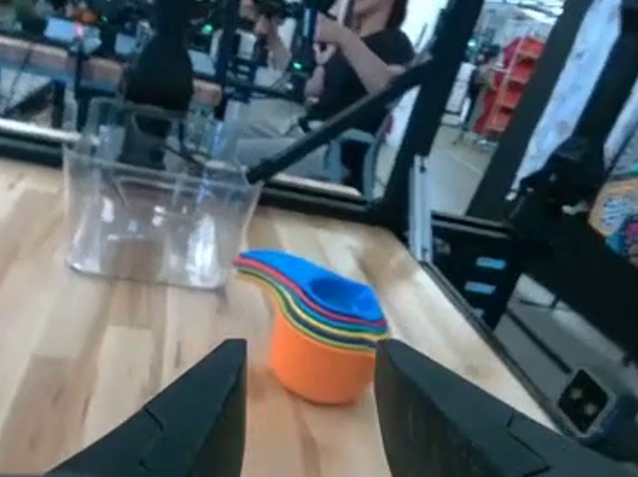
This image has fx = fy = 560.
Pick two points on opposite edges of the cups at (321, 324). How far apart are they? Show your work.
Actual size ≈ 12.0 cm
Opposite edges: (298, 256), (349, 403)
Apparent size = √((349 - 298)² + (403 - 256)²) = 156 px
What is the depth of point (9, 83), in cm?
180.9
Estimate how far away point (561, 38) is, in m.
2.766
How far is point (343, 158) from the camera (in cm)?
225.6
